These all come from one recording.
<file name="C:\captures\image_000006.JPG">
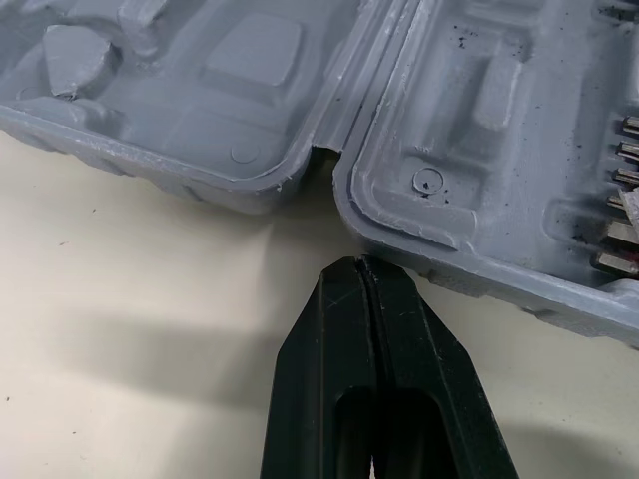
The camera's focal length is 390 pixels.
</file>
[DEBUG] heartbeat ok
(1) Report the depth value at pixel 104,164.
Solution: Around 10.2 cm.
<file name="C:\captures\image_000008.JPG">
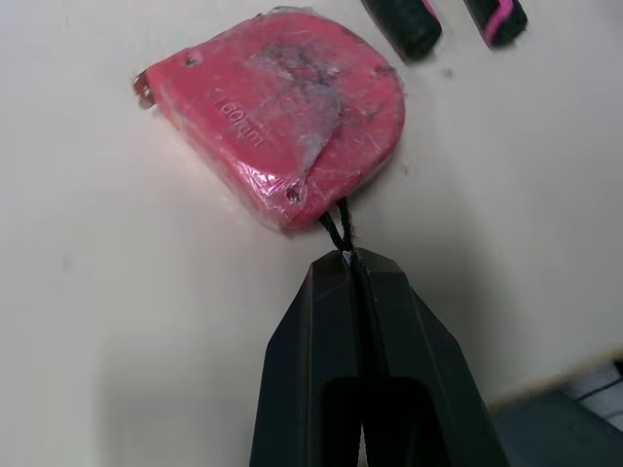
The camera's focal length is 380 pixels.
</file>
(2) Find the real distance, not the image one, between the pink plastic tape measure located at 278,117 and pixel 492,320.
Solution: Around 7.9 cm.
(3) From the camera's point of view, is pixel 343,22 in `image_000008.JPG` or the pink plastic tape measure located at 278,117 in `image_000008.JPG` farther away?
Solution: Pixel 343,22 in `image_000008.JPG`.
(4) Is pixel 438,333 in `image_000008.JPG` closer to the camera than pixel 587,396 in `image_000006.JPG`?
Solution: Yep.
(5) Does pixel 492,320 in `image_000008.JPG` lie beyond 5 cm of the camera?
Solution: Yep.
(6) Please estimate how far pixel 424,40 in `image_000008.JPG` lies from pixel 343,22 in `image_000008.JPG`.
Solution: Around 2.9 cm.
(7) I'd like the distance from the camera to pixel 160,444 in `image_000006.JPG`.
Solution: Around 8.9 cm.
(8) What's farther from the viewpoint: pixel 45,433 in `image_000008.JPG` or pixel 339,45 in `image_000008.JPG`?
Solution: Pixel 339,45 in `image_000008.JPG`.
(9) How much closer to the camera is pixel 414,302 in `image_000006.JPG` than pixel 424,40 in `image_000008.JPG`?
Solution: 5.4 cm.
